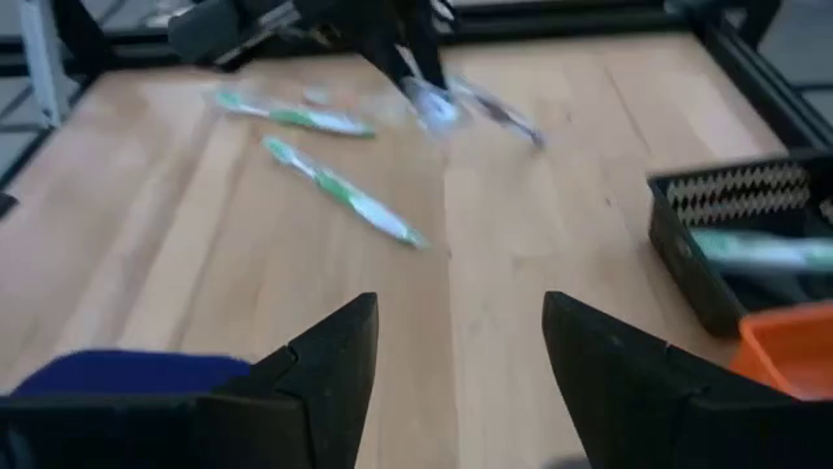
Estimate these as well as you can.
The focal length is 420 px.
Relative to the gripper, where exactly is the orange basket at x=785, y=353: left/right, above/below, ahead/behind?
Right: 19.8 centimeters, down: 9.0 centimeters and forward: 10.3 centimeters
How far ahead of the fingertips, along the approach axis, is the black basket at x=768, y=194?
Approximately 19.9 centimeters
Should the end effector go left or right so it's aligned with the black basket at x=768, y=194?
Right
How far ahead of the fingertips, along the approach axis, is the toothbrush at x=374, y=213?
Approximately 23.0 centimeters
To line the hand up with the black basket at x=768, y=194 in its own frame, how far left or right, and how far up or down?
Right: 24.3 centimeters and down: 2.2 centimeters
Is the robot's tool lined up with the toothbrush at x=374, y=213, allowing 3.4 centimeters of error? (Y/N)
N
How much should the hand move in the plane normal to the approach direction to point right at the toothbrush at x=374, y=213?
Left: 4.7 centimeters and down: 4.6 centimeters
